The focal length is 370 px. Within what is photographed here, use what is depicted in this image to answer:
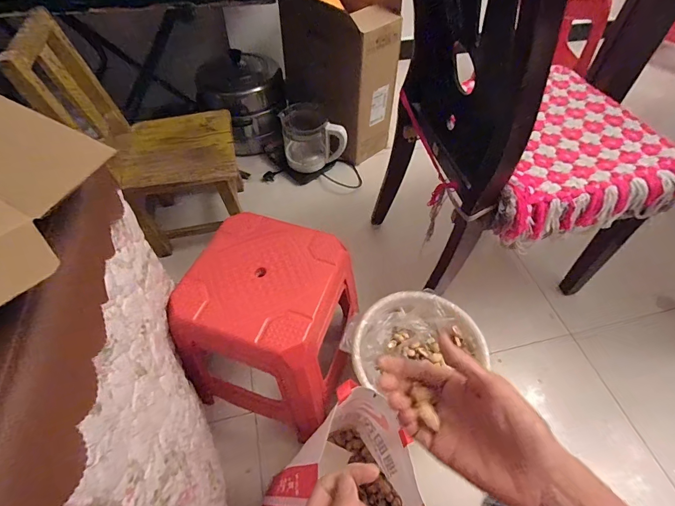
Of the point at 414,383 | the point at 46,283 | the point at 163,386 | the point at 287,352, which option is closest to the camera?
the point at 46,283

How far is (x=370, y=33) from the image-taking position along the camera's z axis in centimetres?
104.1

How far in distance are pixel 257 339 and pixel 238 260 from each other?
6.09 inches

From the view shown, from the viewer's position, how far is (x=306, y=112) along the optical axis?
4.033ft

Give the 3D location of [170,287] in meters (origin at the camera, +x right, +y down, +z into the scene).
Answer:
(-0.271, 0.055, 0.596)

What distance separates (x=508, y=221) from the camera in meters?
0.640

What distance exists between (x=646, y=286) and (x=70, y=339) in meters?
1.942

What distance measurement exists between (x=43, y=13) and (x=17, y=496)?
0.953 m

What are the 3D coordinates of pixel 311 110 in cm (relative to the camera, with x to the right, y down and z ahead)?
(-8.7, -48.5, 122.6)

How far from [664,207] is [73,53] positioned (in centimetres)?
129.4

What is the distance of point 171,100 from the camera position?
4.950 feet

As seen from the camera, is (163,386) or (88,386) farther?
(163,386)

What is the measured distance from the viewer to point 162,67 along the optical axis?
143.3 cm

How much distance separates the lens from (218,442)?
0.874 m

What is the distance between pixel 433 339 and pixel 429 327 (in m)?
0.024

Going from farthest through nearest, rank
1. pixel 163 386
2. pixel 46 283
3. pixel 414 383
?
pixel 163 386 → pixel 414 383 → pixel 46 283

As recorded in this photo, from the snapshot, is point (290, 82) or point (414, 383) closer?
point (414, 383)

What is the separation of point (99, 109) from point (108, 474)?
911mm

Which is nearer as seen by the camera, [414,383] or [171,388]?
[414,383]

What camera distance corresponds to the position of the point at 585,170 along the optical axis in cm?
69.5

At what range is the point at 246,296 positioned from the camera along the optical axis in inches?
23.65

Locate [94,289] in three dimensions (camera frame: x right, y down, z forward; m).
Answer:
(-0.208, 0.031, 0.314)

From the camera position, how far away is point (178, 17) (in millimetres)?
1349
